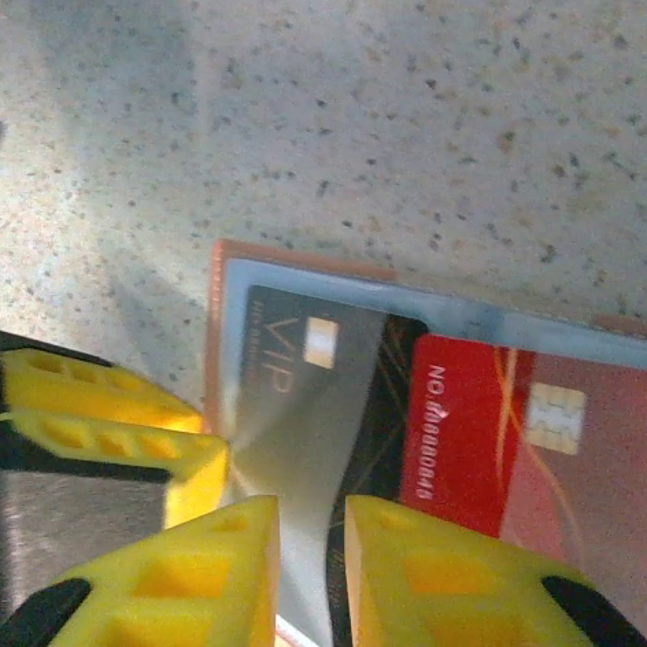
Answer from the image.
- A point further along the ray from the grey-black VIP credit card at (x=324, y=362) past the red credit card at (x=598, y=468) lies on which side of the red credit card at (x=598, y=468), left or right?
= right
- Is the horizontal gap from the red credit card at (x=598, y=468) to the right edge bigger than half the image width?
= no
